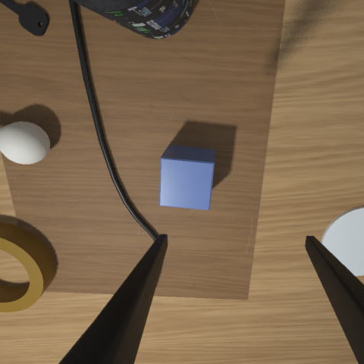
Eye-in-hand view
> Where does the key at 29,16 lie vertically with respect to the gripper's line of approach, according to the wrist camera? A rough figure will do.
Target offset 0.13 metres up.
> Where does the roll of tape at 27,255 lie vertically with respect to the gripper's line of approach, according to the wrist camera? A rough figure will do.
Target offset 0.09 metres down.
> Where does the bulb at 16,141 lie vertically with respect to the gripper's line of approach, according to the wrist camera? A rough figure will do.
Target offset 0.03 metres up.
